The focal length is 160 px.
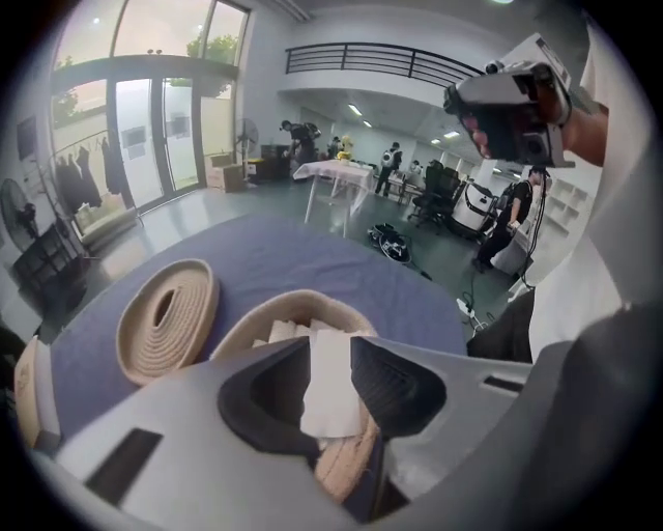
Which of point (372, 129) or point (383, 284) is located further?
point (372, 129)

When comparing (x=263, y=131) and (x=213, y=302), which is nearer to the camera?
(x=213, y=302)

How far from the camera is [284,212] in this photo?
2.28 metres

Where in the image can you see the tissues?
(332, 383)

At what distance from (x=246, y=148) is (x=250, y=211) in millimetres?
1977

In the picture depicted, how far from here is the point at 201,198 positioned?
2338mm

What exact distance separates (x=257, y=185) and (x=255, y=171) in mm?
306

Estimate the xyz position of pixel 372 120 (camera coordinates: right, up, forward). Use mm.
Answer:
(1545, 5091, 4375)

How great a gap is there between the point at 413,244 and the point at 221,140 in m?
4.46

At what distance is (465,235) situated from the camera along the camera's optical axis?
8.473 ft

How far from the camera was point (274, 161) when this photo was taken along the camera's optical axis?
3.34m

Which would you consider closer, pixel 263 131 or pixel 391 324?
pixel 391 324

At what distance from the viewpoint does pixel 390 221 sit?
8.171 ft

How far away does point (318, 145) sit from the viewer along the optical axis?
5346mm

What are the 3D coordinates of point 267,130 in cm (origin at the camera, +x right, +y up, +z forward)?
(-168.3, 360.6, 334.5)

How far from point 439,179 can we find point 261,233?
3.15m

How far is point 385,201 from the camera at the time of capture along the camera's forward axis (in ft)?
11.07

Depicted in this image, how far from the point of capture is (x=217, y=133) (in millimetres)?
2392
